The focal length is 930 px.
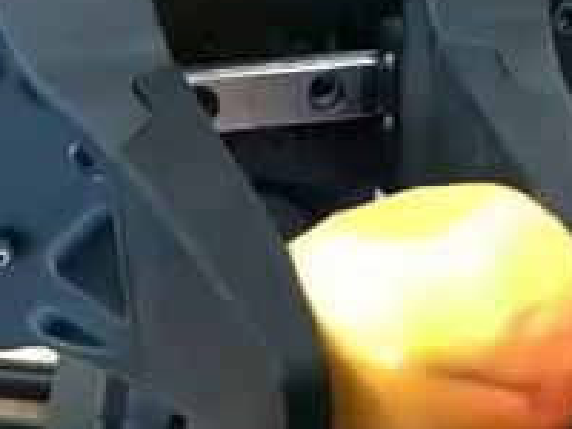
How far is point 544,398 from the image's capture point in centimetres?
7.7

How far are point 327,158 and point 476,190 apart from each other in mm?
74

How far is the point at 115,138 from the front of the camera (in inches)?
3.95

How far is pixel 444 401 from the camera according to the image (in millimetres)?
76

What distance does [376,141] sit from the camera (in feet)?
0.519

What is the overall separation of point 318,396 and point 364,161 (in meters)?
0.086

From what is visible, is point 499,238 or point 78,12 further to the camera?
point 78,12

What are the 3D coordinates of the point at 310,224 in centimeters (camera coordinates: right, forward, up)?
(0.4, 16.1, -0.2)

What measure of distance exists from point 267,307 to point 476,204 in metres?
0.021

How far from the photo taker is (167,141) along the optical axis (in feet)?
0.327

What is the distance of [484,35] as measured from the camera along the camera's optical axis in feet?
0.402

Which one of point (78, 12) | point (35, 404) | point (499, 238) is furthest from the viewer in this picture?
point (35, 404)

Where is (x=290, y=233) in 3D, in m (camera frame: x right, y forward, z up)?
(0.001, 0.158, -0.003)

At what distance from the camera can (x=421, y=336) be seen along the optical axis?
0.076 metres

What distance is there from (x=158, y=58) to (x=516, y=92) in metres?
0.043

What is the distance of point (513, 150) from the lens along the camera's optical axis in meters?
0.104

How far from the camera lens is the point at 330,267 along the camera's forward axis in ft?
0.269

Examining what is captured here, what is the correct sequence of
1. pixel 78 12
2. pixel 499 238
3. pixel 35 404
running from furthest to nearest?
pixel 35 404 > pixel 78 12 > pixel 499 238

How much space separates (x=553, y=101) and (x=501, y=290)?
0.044 metres

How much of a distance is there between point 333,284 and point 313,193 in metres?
0.080

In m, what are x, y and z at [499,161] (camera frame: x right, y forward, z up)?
(0.025, 0.107, 0.006)

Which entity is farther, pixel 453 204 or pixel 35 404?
pixel 35 404
